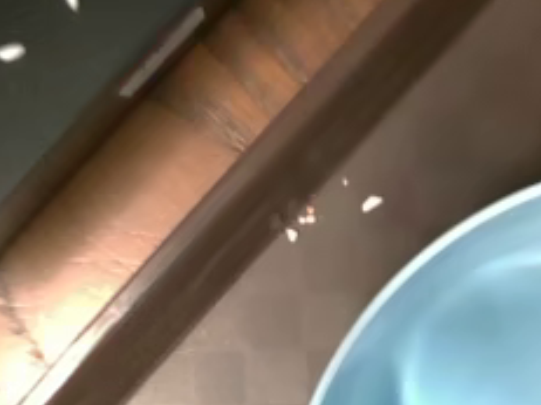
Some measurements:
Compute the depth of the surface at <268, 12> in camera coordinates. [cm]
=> 16.7 centimetres.
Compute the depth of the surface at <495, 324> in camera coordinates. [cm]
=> 14.0 centimetres.
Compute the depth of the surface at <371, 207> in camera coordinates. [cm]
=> 16.2 centimetres.
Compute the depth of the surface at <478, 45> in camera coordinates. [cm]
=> 16.2 centimetres.
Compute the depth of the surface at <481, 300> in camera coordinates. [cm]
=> 14.0 centimetres.
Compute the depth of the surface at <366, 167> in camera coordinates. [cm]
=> 16.3 centimetres.
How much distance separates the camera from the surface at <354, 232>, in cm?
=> 16.2 centimetres.
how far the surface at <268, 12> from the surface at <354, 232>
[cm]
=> 5.1 centimetres.
